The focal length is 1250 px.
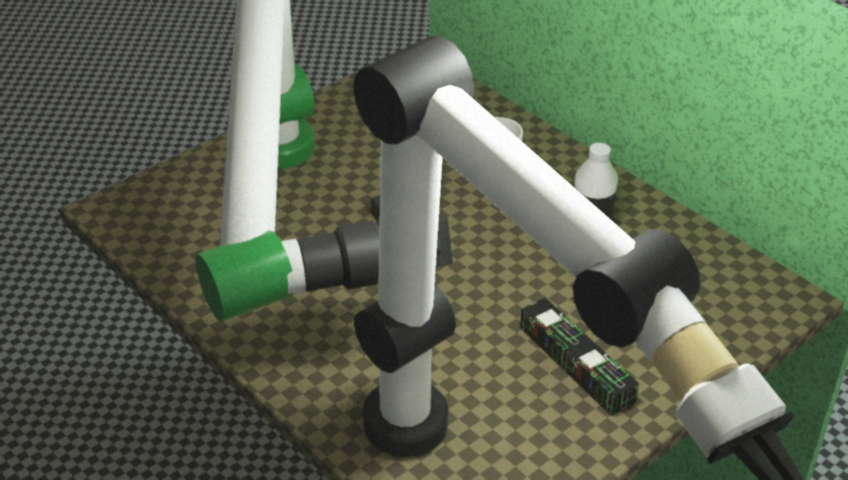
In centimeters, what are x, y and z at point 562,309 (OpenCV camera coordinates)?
(20.0, 10.0, 179.6)

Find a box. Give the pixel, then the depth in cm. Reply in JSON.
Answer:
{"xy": [579, 356], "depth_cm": 167.1}

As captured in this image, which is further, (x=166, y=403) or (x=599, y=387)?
(x=166, y=403)

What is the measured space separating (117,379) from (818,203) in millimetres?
1573

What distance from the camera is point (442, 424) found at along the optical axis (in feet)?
5.205

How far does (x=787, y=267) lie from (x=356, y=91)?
0.924m

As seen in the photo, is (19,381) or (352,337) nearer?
(352,337)

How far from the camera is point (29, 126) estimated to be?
135.28 inches

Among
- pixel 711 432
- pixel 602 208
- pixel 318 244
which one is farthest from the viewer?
pixel 602 208

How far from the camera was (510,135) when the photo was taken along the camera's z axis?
1.240 meters

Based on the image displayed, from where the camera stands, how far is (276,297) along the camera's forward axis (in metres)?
1.561

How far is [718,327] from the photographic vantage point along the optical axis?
176.9cm

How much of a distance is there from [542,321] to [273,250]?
0.405m

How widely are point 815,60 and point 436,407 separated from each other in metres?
0.705

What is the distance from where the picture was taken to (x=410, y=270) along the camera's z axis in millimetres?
1402

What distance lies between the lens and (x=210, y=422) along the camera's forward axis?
262.2 centimetres

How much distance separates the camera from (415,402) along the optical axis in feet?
5.101

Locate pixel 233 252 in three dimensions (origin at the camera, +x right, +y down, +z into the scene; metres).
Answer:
(-0.235, 0.015, 1.536)
